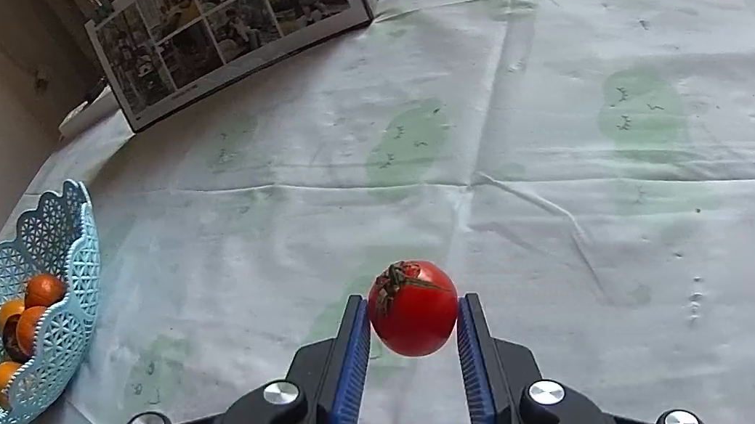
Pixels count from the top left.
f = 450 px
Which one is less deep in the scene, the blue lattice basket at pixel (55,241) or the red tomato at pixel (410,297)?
The red tomato
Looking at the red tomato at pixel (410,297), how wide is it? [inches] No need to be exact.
1 in
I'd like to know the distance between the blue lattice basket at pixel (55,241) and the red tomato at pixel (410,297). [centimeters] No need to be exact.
35 cm
